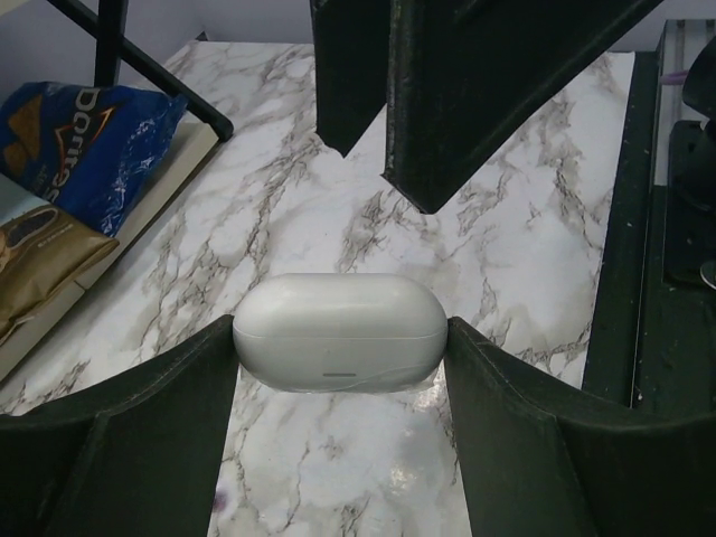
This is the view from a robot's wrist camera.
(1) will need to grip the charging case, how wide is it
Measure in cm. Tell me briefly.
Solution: 3.5 centimetres wide.
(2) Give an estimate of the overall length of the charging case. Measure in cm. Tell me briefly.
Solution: I make the charging case about 6.4 centimetres.
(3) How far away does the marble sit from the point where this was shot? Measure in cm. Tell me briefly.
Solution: Roughly 28.5 centimetres.
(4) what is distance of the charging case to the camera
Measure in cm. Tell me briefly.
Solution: 12.7 centimetres or so.
